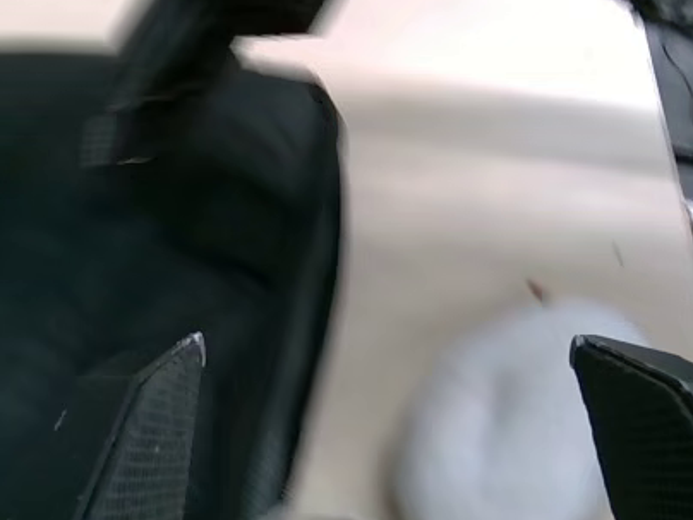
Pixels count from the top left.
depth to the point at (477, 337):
22.7 centimeters
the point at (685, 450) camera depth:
7.0 centimeters
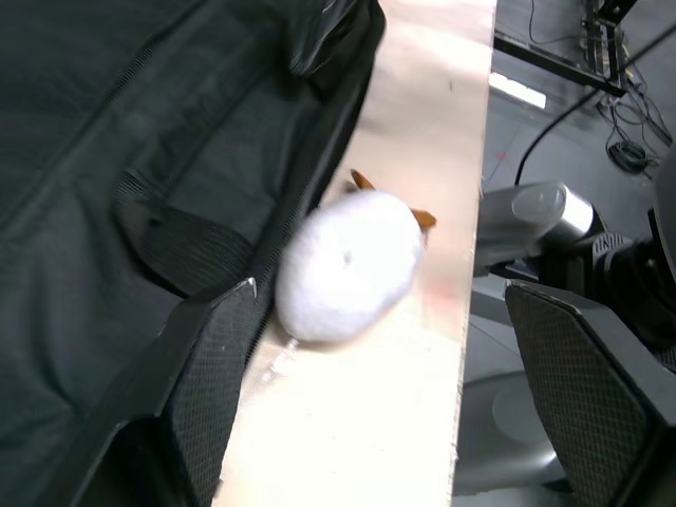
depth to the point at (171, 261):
20.4 centimeters
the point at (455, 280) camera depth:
22.4 centimeters
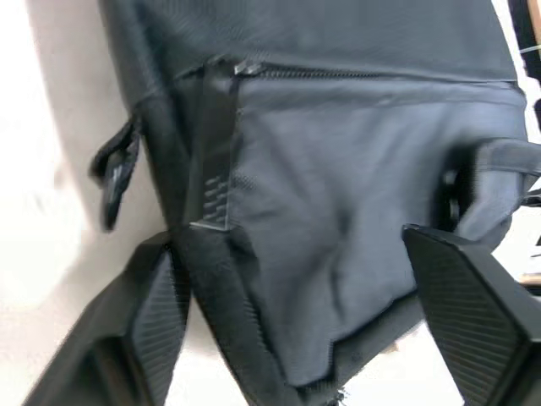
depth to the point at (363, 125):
13.2 centimeters
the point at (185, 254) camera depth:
8.0 centimeters
